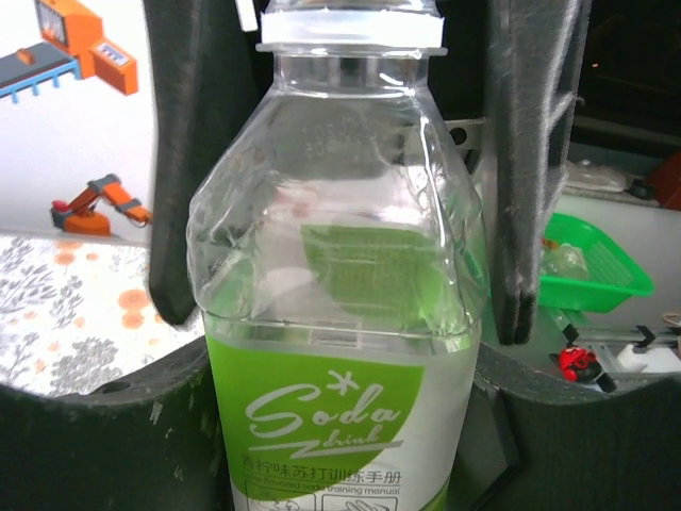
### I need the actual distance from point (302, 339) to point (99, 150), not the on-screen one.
~71.8 cm

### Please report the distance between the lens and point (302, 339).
About 9.0 cm.

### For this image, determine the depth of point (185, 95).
It's 9.2 cm away.

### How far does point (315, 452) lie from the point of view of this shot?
Approximately 9.6 cm.

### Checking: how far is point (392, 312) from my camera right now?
Its depth is about 8.8 cm.

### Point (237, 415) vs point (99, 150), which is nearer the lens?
Point (237, 415) is closer to the camera.

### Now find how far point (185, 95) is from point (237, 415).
roughly 7.5 cm

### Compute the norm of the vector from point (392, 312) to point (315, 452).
Roughly 3.9 cm.

